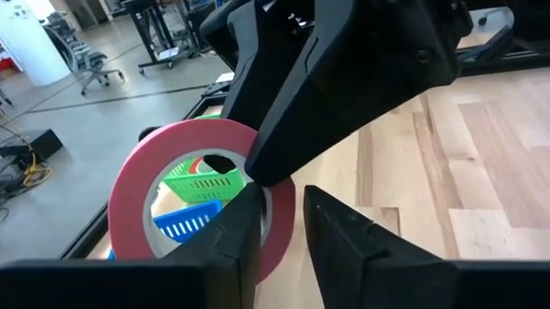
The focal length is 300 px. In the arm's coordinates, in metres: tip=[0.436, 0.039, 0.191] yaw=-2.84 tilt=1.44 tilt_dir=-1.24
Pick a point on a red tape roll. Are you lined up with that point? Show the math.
Red tape roll: at (190, 138)
Where the gripper would land if it went straight down: (283, 197)
Offset right in the image ~ -0.023 m
Offset up in the image ~ -0.006 m, after correcting for the viewing angle (in raw pixels, the point is above the landing spot)
Image right, in the arm's axes = (cos(yaw), sin(yaw)) = (cos(-2.84), sin(-2.84)) = (-0.955, -0.297)
Image up, in the arm's axes = (-sin(yaw), cos(yaw)) = (0.297, -0.955)
Move = offset right * image right + offset up * image up = -0.023 * (-0.955, -0.297) + (-0.006) * (0.297, -0.955) = (0.020, 0.013) m
Target = tip + move = (0.436, 0.039) + (0.020, 0.013) = (0.456, 0.052) m
Distance to move = sqrt(0.020**2 + 0.013**2) = 0.024 m
Lined up (within 0.02 m)? 0.024 >= 0.02, so no
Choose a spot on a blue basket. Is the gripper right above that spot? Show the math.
Blue basket: at (180, 224)
Where the gripper would land if it went straight down: (283, 197)
Offset right in the image ~ -0.122 m
Offset up in the image ~ 0.150 m, after correcting for the viewing angle (in raw pixels, the point is below the landing spot)
Image right, in the arm's axes = (cos(yaw), sin(yaw)) = (cos(-2.84), sin(-2.84)) = (-0.955, -0.297)
Image up, in the arm's axes = (-sin(yaw), cos(yaw)) = (0.297, -0.955)
Move = offset right * image right + offset up * image up = -0.122 * (-0.955, -0.297) + 0.150 * (0.297, -0.955) = (0.161, -0.107) m
Target = tip + move = (0.436, 0.039) + (0.161, -0.107) = (0.597, -0.068) m
Distance to move = sqrt(0.161**2 + (-0.107)**2) = 0.193 m
Lined up (within 0.02 m)? 0.193 >= 0.02, so no
